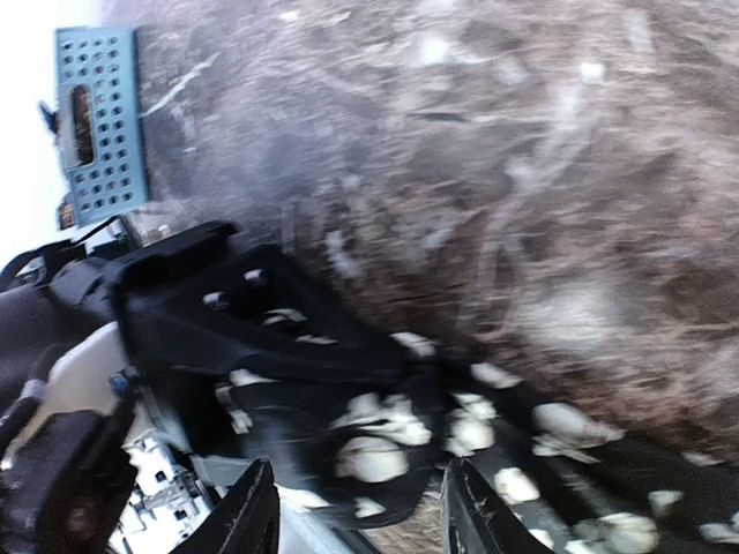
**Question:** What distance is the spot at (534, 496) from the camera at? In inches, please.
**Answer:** Roughly 3.9 in from the viewpoint.

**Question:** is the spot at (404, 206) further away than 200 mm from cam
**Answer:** No

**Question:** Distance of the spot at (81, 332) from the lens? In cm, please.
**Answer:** Approximately 15.1 cm.

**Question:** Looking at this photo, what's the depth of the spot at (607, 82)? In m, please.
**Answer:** 0.061 m.

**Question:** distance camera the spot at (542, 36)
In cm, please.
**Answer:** Somewhere near 6.7 cm.

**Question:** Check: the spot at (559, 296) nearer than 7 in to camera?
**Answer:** Yes

